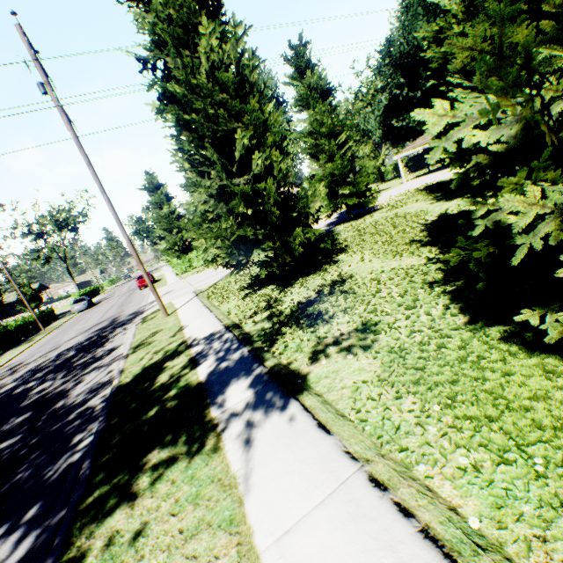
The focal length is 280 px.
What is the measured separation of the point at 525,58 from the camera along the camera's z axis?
2.04 m

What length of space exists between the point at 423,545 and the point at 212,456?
253cm

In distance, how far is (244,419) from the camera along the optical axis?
162 inches

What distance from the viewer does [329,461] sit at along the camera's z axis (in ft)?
9.77

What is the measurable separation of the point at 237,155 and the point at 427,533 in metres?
9.78

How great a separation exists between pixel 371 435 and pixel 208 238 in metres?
7.80

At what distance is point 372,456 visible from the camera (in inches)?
112

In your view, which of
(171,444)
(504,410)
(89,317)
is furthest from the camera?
(89,317)

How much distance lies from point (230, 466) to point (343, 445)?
141 centimetres

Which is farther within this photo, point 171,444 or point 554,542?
point 171,444

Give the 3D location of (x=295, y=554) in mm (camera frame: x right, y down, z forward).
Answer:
(111, 2231, 2299)

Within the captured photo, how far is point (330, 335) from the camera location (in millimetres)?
5754

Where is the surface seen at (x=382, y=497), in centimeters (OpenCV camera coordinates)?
(88, 189, 246)

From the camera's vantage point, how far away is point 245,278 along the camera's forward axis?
1462 cm

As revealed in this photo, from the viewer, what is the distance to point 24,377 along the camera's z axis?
489 inches

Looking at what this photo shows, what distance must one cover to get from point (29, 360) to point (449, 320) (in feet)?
69.3

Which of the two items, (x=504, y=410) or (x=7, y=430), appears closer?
(x=504, y=410)

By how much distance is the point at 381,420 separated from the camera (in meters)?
3.31

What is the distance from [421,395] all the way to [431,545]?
1.64m

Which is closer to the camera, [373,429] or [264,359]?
[373,429]

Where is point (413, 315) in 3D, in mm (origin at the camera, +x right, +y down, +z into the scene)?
(2489, 637, 5293)

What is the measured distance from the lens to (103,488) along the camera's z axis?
3.84 metres

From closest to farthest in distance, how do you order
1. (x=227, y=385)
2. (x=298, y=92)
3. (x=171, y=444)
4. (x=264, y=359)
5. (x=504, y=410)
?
(x=504, y=410) → (x=171, y=444) → (x=227, y=385) → (x=264, y=359) → (x=298, y=92)
